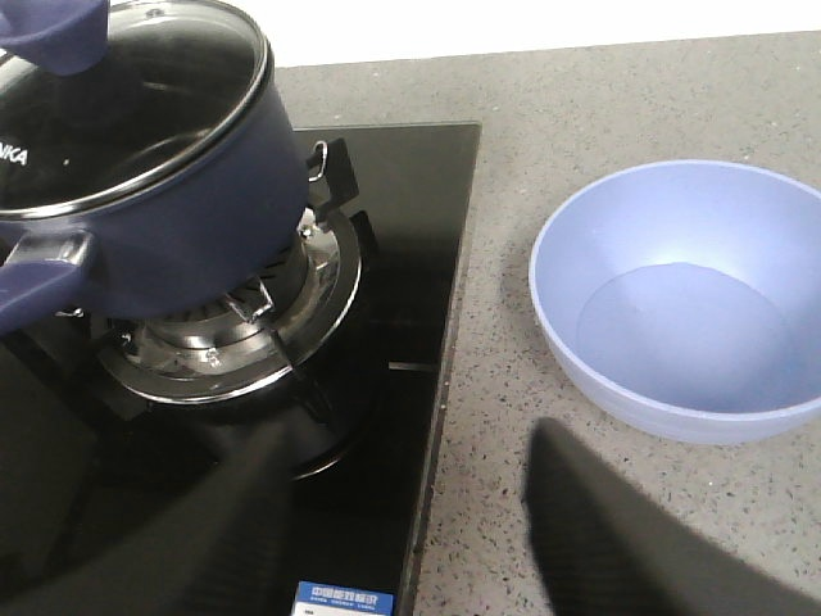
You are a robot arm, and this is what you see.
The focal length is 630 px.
> how much further forward from the jaw tips to the light blue bowl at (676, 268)
Report lengths in metres. Digits only.
0.236
> How far away is the pot at (155, 172) from the hand's fingertips? Report lengths in metres. Digits only.
0.201
> what in-plane offset gets the end effector aligned with the blue dished knob in the wrist cam view
Report lengths in metres. Digits only. Positive means right and down.
(-0.148, -0.080)
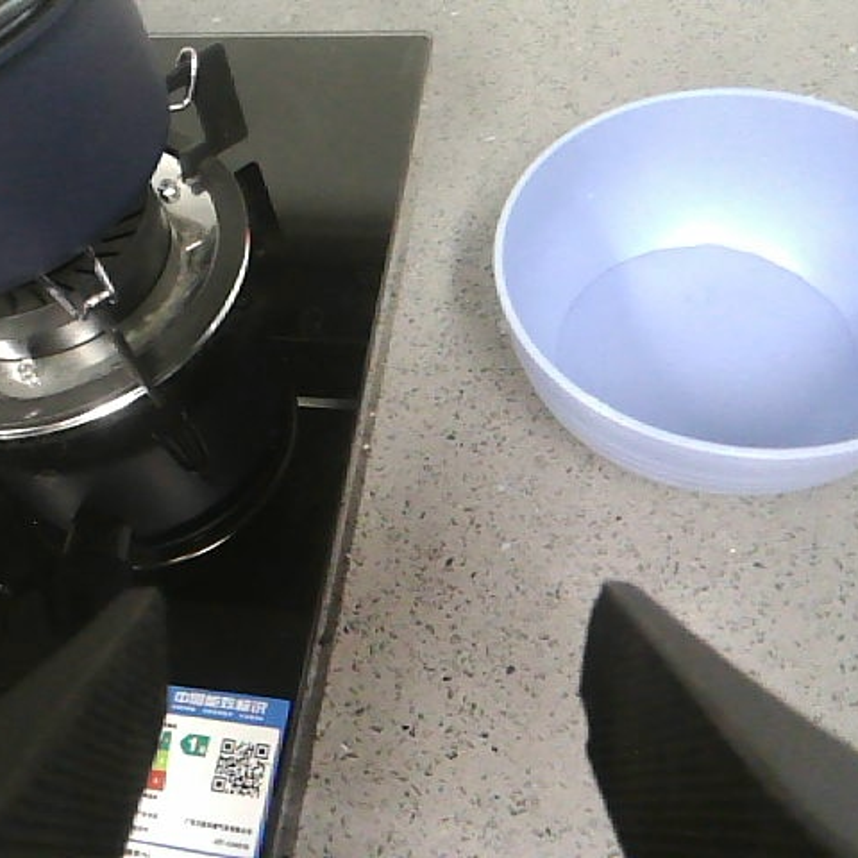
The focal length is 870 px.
> how much further forward from the jaw tips to the light blue bowl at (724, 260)
Report lengths in metres. Digits only.
0.241
> what in-plane offset gets the end effector aligned with the light blue bowl in the wrist cam view
Report lengths in metres. Digits only. Use signs: + is right and down.
(0.134, -0.005)
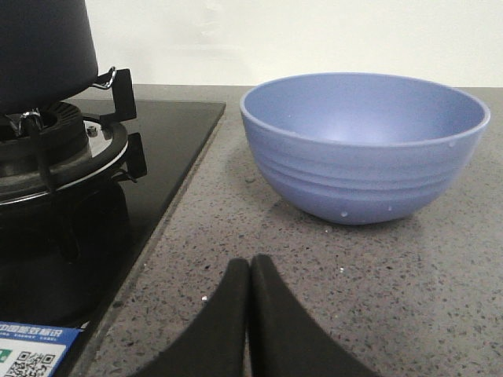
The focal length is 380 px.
> how much further forward from the jaw tips to the light blue bowl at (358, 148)
Report lengths in metres. Digits only.
0.077
> what in-plane offset gets the end effector aligned with the light blue bowl in the wrist cam view
Report lengths in metres. Digits only. Count right and down as positive.
(0.050, -0.021)
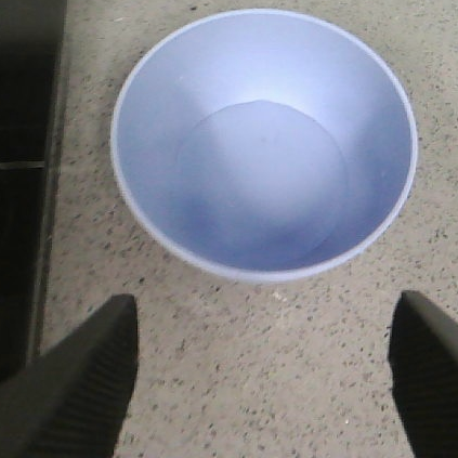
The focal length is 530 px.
> how much further forward from the jaw tips to the light blue bowl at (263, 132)
Report lengths in metres. Digits only.
0.221
